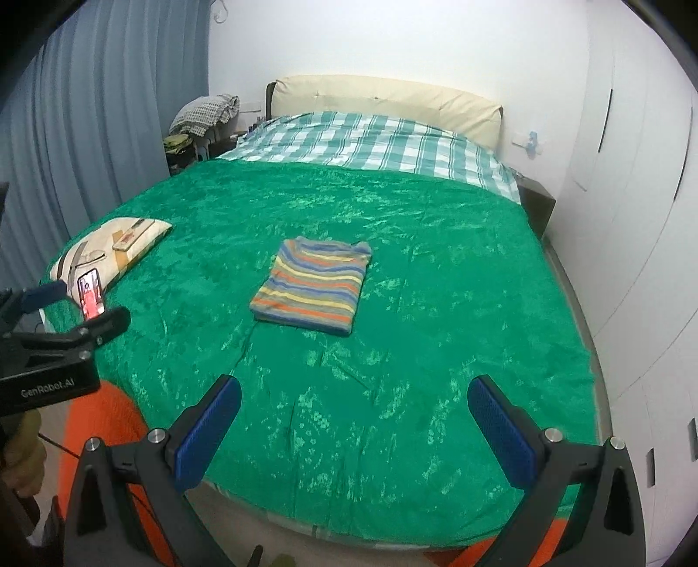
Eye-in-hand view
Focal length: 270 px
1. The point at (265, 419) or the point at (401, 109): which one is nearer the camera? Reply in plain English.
Of the point at (265, 419) and the point at (401, 109), nearest the camera position is the point at (265, 419).
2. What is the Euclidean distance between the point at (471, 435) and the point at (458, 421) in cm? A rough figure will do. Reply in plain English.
The distance separating the point at (471, 435) and the point at (458, 421) is roughly 3 cm.
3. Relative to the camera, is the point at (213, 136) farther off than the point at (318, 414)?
yep
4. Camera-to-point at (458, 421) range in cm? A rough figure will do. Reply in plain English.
The point at (458, 421) sits 36 cm from the camera.
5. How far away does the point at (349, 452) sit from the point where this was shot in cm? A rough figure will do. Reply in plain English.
As far as I can tell, the point at (349, 452) is 33 cm from the camera.
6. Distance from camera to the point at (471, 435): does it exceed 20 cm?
yep
